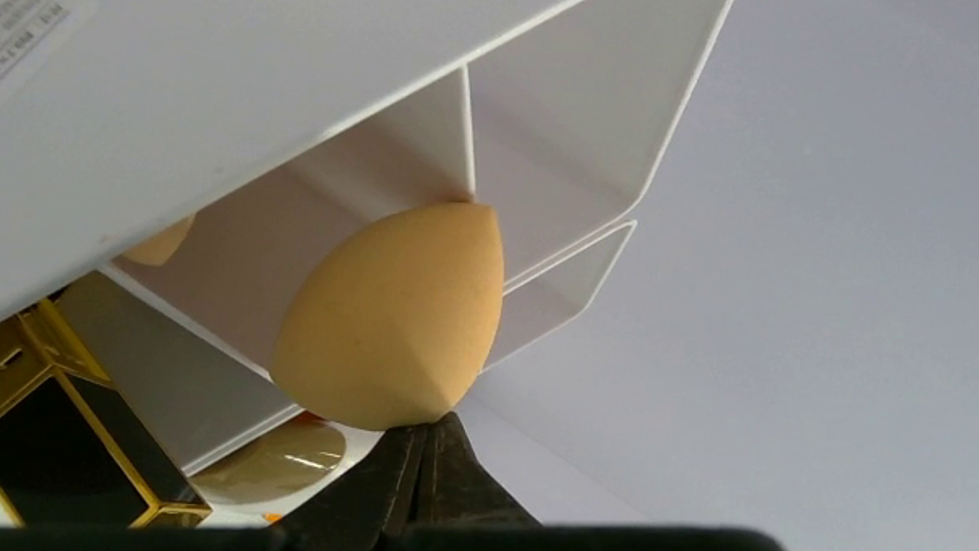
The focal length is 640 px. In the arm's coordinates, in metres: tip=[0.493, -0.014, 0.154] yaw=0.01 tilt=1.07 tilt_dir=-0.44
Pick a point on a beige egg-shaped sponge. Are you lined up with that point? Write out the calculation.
Beige egg-shaped sponge: at (391, 315)
Going straight down, the gripper lands at: (199, 275)
Gap right in the picture ≈ 0.008 m
Gap up in the picture ≈ 0.035 m, after correcting for the viewing angle (in raw pixels, the point is below the landing spot)
Picture right, in the arm's axes = (cos(yaw), sin(yaw)) = (cos(0.01), sin(0.01)) = (1.000, 0.010)
Picture up, in the arm's axes = (-sin(yaw), cos(yaw)) = (-0.010, 1.000)
Move = gap right × picture right + gap up × picture up = 0.008 × (1.000, 0.010) + 0.035 × (-0.010, 1.000) = (0.008, 0.035) m
New position = tip + move = (0.493, -0.014) + (0.008, 0.035) = (0.501, 0.021) m
Length of the move = √(0.008² + 0.035²) = 0.036 m
Lined up (within 0.02 m)? 0.036 ≥ 0.02, so no
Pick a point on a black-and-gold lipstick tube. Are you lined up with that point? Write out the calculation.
Black-and-gold lipstick tube: at (59, 444)
Going straight down, the gripper lands at: (199, 275)
Gap right in the picture ≈ -0.046 m
Gap up in the picture ≈ 0.027 m, after correcting for the viewing angle (in raw pixels, the point is below the landing spot)
Picture right, in the arm's axes = (cos(yaw), sin(yaw)) = (cos(0.01), sin(0.01)) = (1.000, 0.010)
Picture up, in the arm's axes = (-sin(yaw), cos(yaw)) = (-0.010, 1.000)
Move = gap right × picture right + gap up × picture up = -0.046 × (1.000, 0.010) + 0.027 × (-0.010, 1.000) = (-0.046, 0.027) m
New position = tip + move = (0.493, -0.014) + (-0.046, 0.027) = (0.447, 0.013) m
Length of the move = √((-0.046)² + 0.027²) = 0.053 m
Lined up (within 0.02 m)? 0.053 ≥ 0.02, so no
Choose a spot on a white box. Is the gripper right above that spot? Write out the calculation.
White box: at (594, 128)
Going straight down, the gripper lands at: (199, 275)
Gap right in the picture ≈ 0.083 m
Gap up in the picture ≈ 0.009 m
Picture right, in the arm's axes = (cos(yaw), sin(yaw)) = (cos(0.01), sin(0.01)) = (1.000, 0.010)
Picture up, in the arm's axes = (-sin(yaw), cos(yaw)) = (-0.010, 1.000)
Move = gap right × picture right + gap up × picture up = 0.083 × (1.000, 0.010) + 0.009 × (-0.010, 1.000) = (0.083, 0.010) m
New position = tip + move = (0.493, -0.014) + (0.083, 0.010) = (0.576, -0.004) m
Length of the move = √(0.083² + 0.010²) = 0.084 m
Lined up (within 0.02 m)? 0.084 ≥ 0.02, so no
